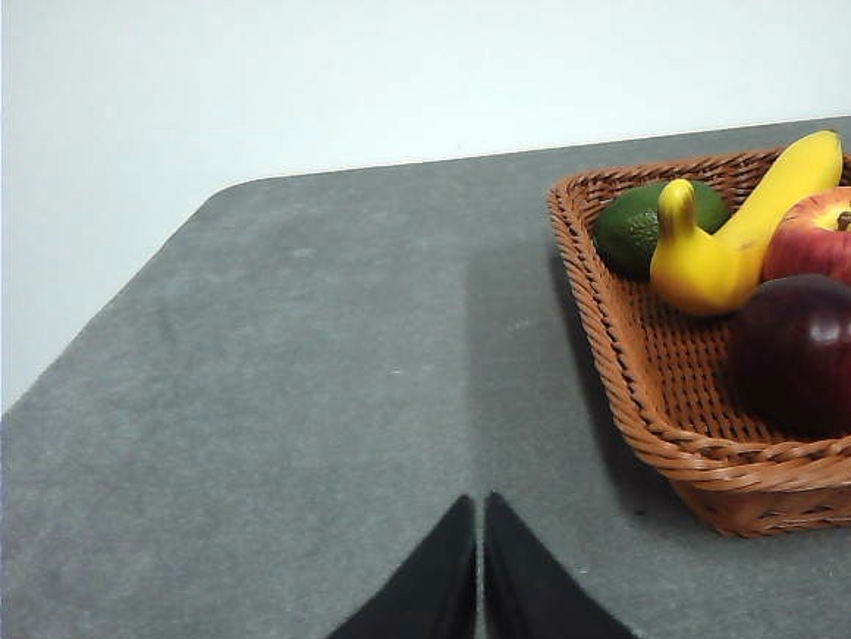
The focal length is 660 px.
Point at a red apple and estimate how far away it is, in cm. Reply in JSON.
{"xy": [810, 338], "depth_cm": 25.7}
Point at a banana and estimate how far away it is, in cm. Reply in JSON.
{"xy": [702, 272], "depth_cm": 32.3}
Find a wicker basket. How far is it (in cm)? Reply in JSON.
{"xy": [751, 478], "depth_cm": 20.5}
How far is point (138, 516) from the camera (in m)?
0.299
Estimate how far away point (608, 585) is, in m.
0.245
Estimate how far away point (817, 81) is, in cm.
69.0
